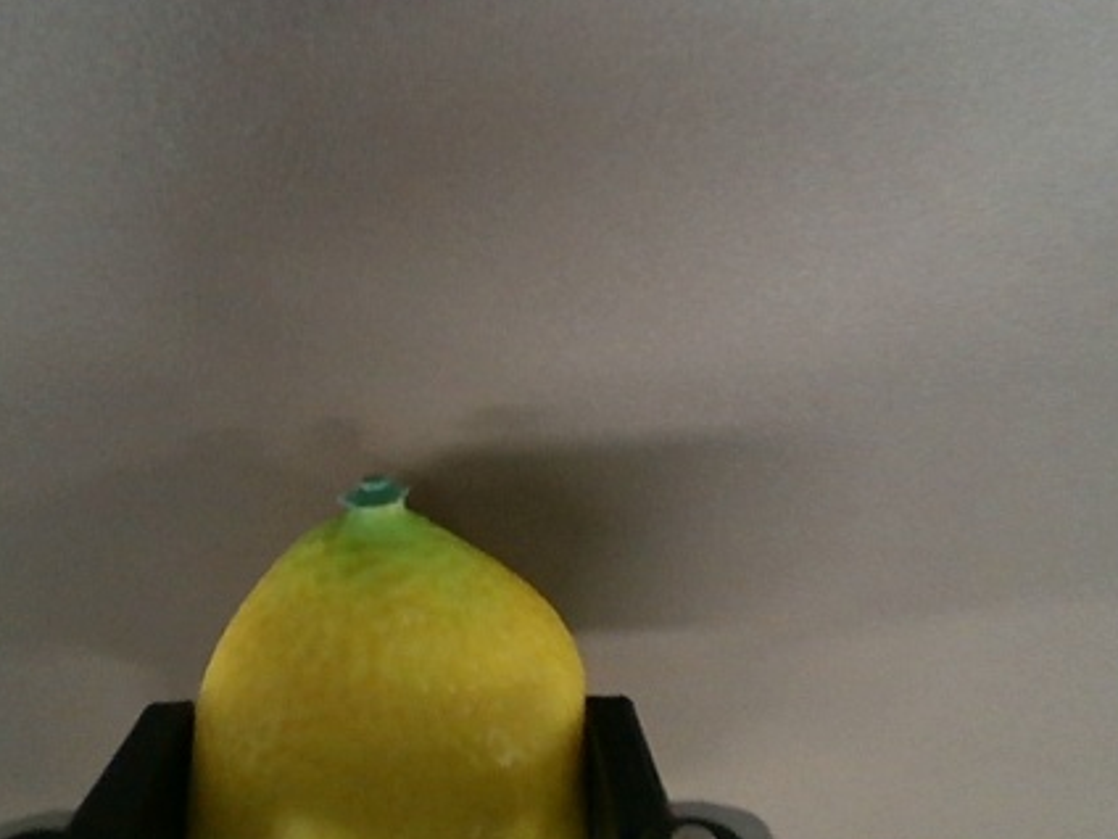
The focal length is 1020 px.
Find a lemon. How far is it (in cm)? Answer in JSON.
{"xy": [388, 808], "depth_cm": 12.9}
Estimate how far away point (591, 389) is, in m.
0.156
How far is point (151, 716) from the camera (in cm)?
14.8
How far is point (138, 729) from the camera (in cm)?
14.4
